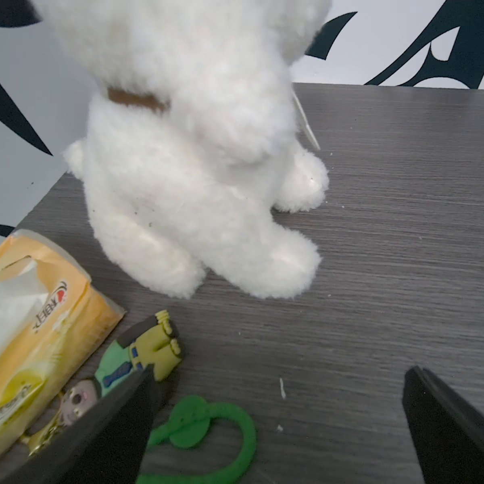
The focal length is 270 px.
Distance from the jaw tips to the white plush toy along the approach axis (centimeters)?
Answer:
6.3
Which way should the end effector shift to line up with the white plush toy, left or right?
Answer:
left
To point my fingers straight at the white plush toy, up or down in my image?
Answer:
up
